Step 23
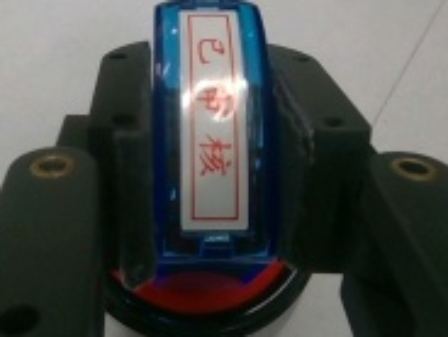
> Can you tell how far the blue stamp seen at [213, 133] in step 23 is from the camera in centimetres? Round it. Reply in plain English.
Roughly 10 cm from the viewpoint.
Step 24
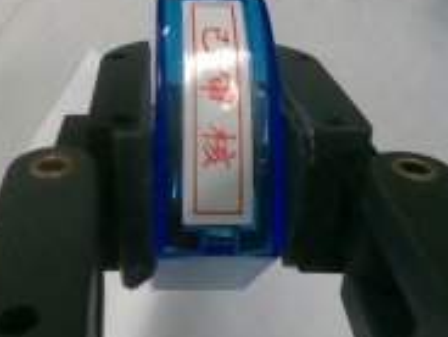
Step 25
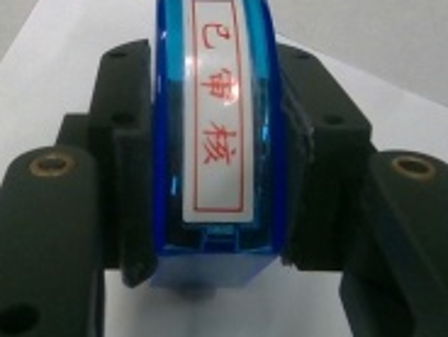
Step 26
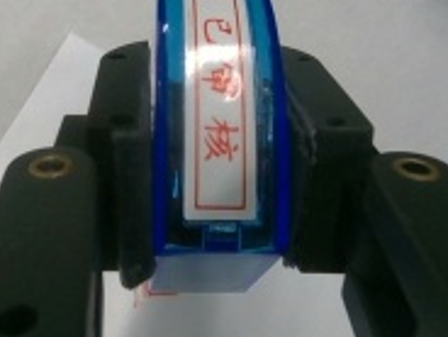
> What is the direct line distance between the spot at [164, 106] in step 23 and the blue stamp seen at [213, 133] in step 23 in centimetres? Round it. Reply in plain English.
approx 1 cm
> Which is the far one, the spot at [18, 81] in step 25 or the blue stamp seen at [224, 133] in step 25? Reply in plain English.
I think the spot at [18, 81] in step 25.
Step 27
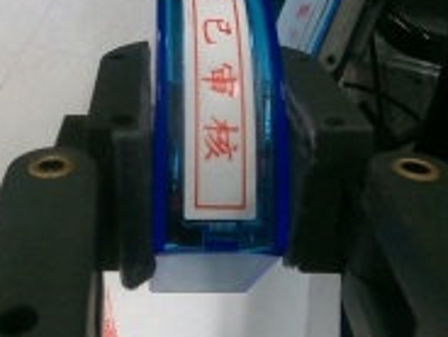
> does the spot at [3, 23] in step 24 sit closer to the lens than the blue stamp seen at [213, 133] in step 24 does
No
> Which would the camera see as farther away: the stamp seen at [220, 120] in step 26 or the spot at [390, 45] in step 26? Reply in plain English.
The spot at [390, 45] in step 26, it's more distant.
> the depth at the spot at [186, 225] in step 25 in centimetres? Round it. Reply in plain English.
Its depth is about 9 cm.
